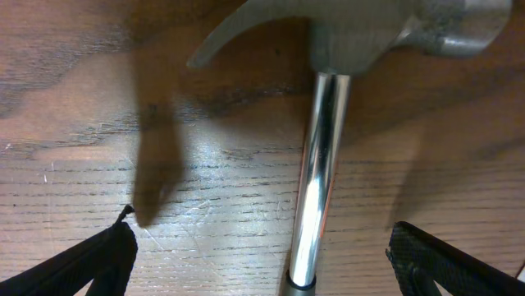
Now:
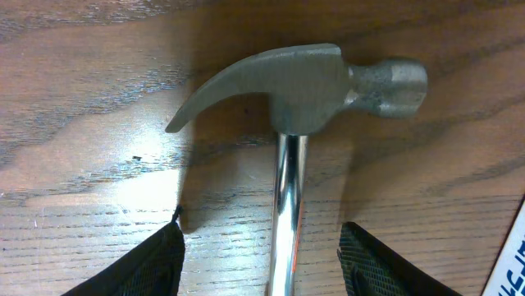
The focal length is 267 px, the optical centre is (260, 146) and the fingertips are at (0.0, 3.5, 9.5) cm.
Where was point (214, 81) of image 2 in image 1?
[247, 2]
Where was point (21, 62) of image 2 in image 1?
out of view
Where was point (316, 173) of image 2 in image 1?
[352, 128]
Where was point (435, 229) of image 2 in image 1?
[479, 198]
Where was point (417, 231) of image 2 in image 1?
[458, 199]
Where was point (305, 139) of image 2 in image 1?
[348, 81]
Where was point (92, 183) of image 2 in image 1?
[103, 135]
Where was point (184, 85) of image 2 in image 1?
[206, 19]
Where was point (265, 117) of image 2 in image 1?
[300, 57]
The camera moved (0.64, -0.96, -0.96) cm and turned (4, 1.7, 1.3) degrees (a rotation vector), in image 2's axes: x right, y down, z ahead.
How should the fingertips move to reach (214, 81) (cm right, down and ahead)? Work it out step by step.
Same point in image 1: (247, 2)
Lens distortion: small
With the camera's turn undone = (247, 2) rotated by (-4, -1.7, -1.3) degrees = (237, 25)
Parallax in y = 25 - 81 = -56 px
Pixels from centre = 25 - 146 = -121 px
Depth = (focal length * move down - pixels from centre * move ahead) / parallax = (267 * (-0.96) - (-121) * (-0.96)) / (-56) = (-256.32 - 116.16) / (-56) = -372.48 / (-56) = 6.7 cm
Right of the camera = (x - centre x) * depth / focal length = (214 - 260) * 6.7 / 267 = -1.2 cm
Down from the camera = (y - centre y) * depth / focal length = (81 - 146) * 6.7 / 267 = -1.6 cm
From the fingertips = (right, down, depth) - fingertips = (-1.2, -1.6, 6.7) - (0.0, 3.5, 9.5) = (-1.2, -5.1, -2.8) cm
Would closing now pinch that exact spot? no
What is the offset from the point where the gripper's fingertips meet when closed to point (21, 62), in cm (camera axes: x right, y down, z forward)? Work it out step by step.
Same point in image 1: out of view, so can't triangulate
Estimated depth ~ 7.7 cm
Right of the camera = (x - centre x) * depth / focal length = (21 - 260) * 7.7 / 267 = -6.9 cm
Down from the camera = (y - centre y) * depth / focal length = (62 - 146) * 7.7 / 267 = -2.4 cm
From the fingertips = (right, down, depth) - fingertips = (-6.9, -2.4, 7.7) - (0.0, 3.5, 9.5) = (-6.9, -5.9, -1.8) cm
Would closing now pinch that exact spot? no
